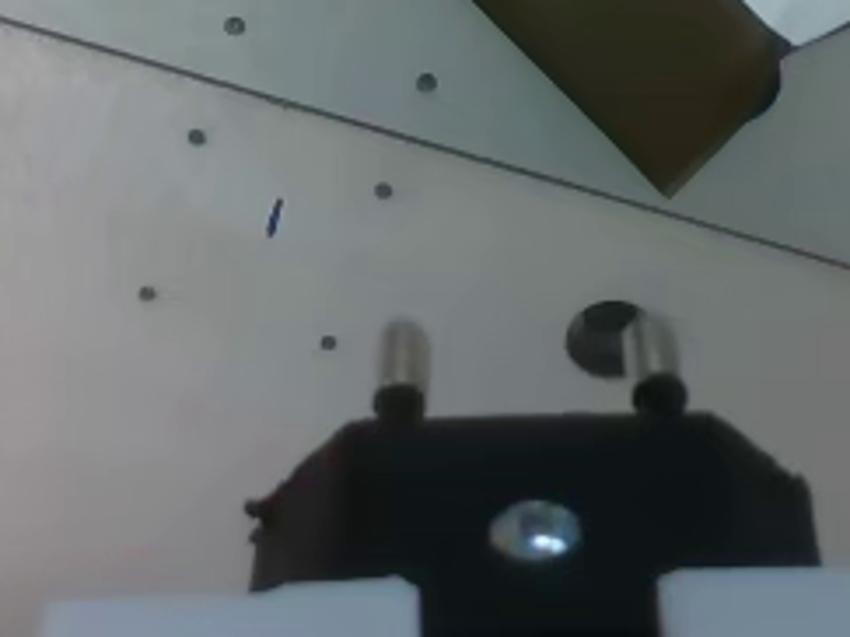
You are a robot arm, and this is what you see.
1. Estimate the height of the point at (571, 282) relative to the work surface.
0 inches
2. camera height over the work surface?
13 inches
